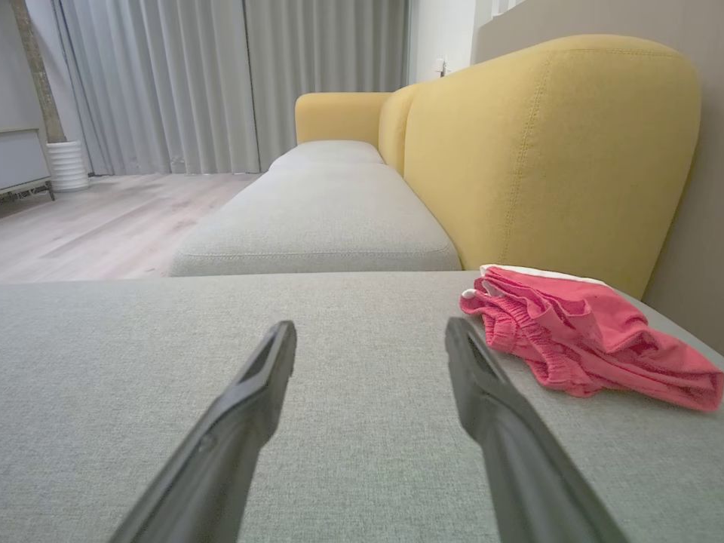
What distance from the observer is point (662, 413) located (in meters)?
0.25

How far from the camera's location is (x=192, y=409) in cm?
24.6

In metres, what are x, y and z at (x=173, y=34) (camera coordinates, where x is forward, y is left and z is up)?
(3.318, 1.623, 2.045)

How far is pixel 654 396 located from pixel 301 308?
0.30 metres

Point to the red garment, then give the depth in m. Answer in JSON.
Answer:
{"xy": [584, 342], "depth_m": 0.259}

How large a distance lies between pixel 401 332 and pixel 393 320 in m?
0.02

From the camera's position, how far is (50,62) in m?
3.11

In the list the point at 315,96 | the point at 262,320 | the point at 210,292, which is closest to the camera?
the point at 262,320

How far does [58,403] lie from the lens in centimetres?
25.1

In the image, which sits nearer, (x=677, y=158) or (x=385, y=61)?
(x=677, y=158)

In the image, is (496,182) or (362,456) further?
(496,182)

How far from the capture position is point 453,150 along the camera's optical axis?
2.854 feet

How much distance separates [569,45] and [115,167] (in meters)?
4.22

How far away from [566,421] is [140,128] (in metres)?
4.28

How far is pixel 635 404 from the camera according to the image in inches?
10.13

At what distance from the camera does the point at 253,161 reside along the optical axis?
12.324ft

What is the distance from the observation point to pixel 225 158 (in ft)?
12.27

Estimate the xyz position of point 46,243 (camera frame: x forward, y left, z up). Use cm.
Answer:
(179.7, 153.6, 13.5)
